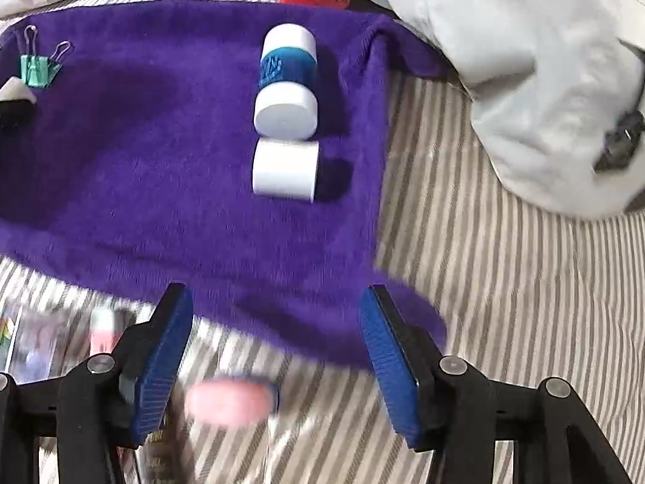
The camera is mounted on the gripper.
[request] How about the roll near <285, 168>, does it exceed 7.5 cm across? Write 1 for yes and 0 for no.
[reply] 0
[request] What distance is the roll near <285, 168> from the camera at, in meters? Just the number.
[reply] 0.184
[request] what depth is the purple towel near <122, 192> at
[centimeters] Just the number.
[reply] 21.0
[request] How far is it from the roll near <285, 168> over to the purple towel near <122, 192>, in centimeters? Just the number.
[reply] 10.0
